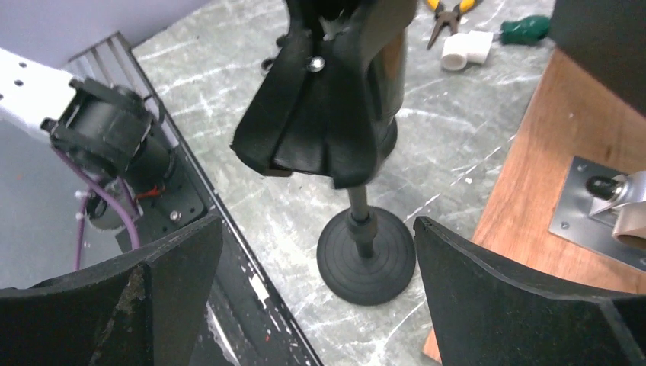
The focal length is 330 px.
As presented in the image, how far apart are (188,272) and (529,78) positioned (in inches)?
18.91

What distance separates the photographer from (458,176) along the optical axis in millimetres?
396

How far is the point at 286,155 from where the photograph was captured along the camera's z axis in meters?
0.090

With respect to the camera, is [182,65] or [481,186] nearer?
[481,186]

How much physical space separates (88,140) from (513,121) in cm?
47.2

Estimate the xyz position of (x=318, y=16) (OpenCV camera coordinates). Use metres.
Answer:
(-0.003, -0.046, 0.092)

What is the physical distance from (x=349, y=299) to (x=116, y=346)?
0.966 feet

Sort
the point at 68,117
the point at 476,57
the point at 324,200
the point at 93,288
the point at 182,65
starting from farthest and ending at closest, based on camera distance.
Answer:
the point at 182,65
the point at 476,57
the point at 324,200
the point at 68,117
the point at 93,288

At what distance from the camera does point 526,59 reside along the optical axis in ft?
1.471

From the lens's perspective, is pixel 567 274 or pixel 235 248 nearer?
pixel 567 274

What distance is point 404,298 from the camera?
35.1 centimetres

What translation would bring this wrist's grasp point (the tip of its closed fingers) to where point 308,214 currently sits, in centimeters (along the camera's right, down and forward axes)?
(-1.9, 2.1, 25.2)

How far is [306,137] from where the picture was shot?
0.289 ft

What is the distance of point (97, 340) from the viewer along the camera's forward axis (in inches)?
2.77

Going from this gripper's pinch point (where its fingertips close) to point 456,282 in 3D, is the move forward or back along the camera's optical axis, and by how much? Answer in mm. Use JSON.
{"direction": "back", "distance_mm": 51}

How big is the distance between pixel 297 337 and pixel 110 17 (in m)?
0.586

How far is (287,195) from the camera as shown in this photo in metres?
0.414

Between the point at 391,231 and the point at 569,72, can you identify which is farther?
the point at 569,72

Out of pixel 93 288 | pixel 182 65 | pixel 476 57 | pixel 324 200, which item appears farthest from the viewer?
pixel 182 65

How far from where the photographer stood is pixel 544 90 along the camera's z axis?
41.2cm

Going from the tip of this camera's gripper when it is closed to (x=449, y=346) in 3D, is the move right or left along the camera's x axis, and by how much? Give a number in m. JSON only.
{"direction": "right", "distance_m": 0.044}

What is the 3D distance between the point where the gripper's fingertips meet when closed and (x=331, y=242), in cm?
22.6

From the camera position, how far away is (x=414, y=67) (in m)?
0.466

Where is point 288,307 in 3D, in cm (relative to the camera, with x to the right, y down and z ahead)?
(-4.5, 13.8, 36.2)

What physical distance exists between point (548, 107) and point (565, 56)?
87 millimetres

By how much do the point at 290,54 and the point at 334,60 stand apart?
1.2cm

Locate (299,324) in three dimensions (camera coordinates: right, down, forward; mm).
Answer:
(-32, 153, 354)
